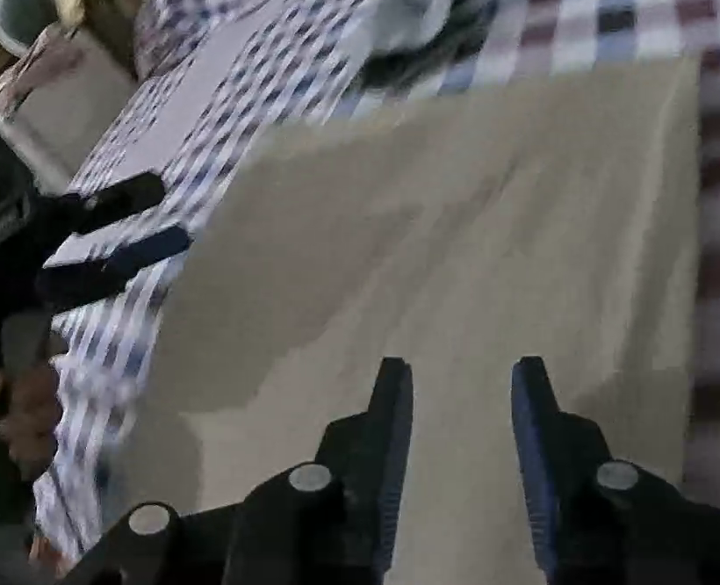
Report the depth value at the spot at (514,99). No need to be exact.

9in, roughly.

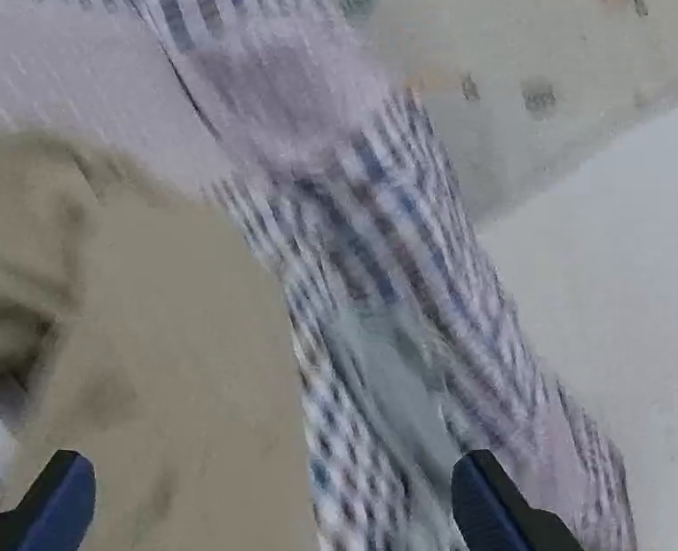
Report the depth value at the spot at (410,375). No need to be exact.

30in, roughly.

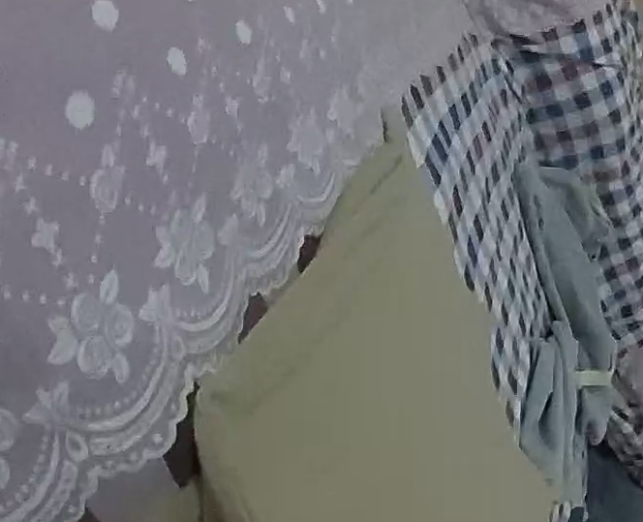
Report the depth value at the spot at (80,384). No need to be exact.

6in, roughly.

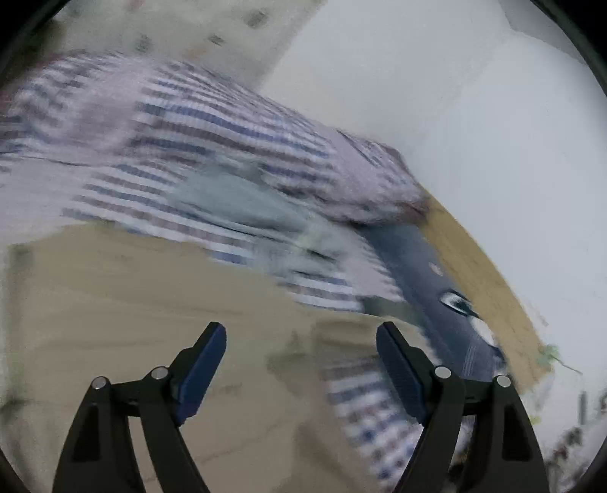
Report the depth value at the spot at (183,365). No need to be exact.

3in, roughly.

